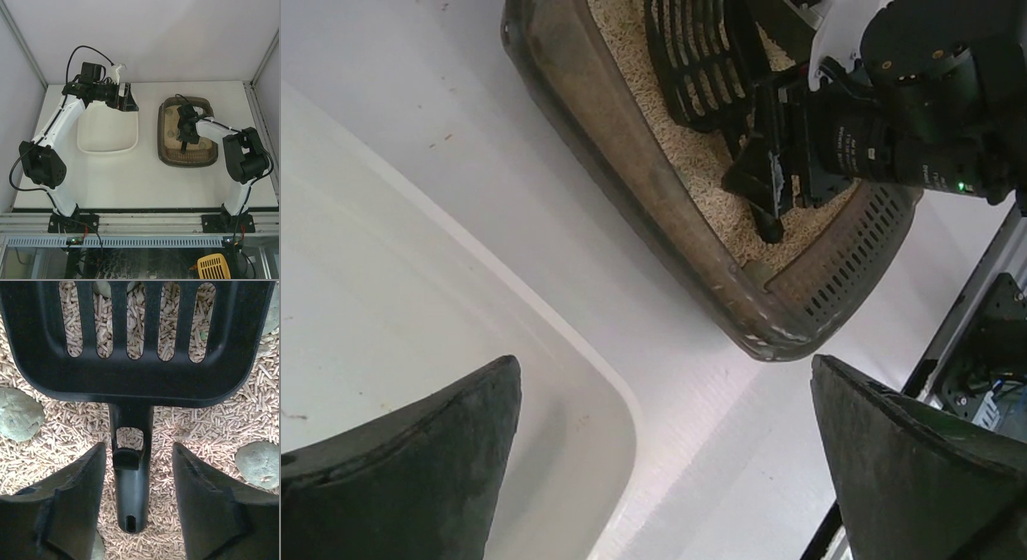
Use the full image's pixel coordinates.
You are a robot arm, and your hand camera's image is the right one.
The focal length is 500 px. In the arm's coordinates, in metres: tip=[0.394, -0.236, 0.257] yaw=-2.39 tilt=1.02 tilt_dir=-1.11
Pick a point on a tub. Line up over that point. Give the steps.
Tub: at (363, 316)
Going straight down, the gripper lands at: (534, 355)
Error right in the image ≈ -0.108 m
Error up in the image ≈ 0.026 m
Image right, in the arm's axes = (cos(yaw), sin(yaw)) = (cos(-2.39), sin(-2.39)) = (-0.731, -0.683)
Image up, in the arm's axes = (-sin(yaw), cos(yaw)) = (0.683, -0.731)
Move = error right * image right + error up * image up = -0.108 * (-0.731, -0.683) + 0.026 * (0.683, -0.731) = (0.097, 0.055) m
New position = tip + move = (0.394, -0.236) + (0.097, 0.055) = (0.491, -0.181) m
Length of the move = sqrt(0.097^2 + 0.055^2) = 0.112 m
Already lined up (within 0.02 m)? 0.112 >= 0.02, so no
